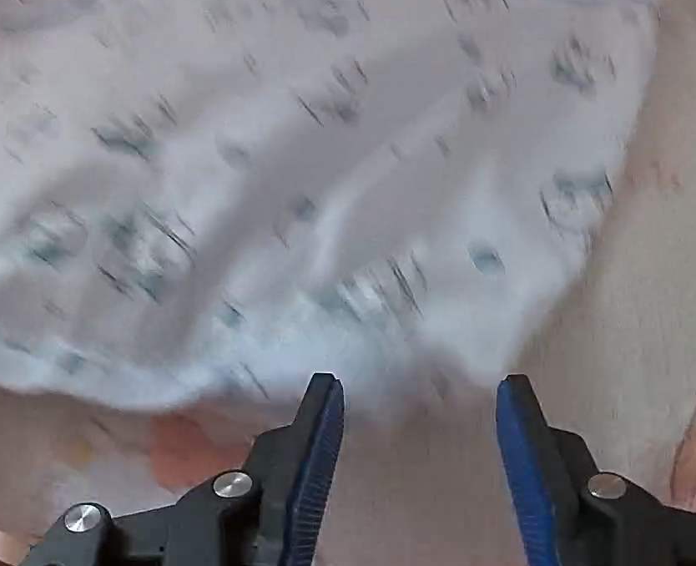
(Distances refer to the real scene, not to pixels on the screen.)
Q: I want to know how far point [12, 440] is from point [627, 221]. Tell me briefly.
A: distance from point [12, 440] to point [627, 221] is roughly 38.3 cm
Q: Find the real distance, not the image one, between point [274, 530] and point [204, 533]. Tell me briefly.
A: The straight-line distance between point [274, 530] and point [204, 533] is 1.2 cm.
Q: What is the distance between the camera and point [613, 508]? Tell me briefly.
A: The scene depth at point [613, 508] is 7.3 cm.
Q: From the camera, how far is point [204, 533]? Tell me briefly.
A: The depth of point [204, 533] is 7.6 cm.
Q: quick q: point [627, 221] under 60 cm from the cam?
A: Yes.
Q: Out of point [274, 530] and point [105, 435], which is closer in? Answer in a sentence.
A: Between point [274, 530] and point [105, 435], the lens is nearest to point [274, 530].
Q: How far off is point [105, 435] from point [605, 230]? Answer in a sentence.
A: The actual distance between point [605, 230] and point [105, 435] is close to 29.3 cm.
Q: what is distance of point [12, 440] to the camera
Answer in a sentence.
A: The estimated depth of point [12, 440] from the camera is 24.8 cm.
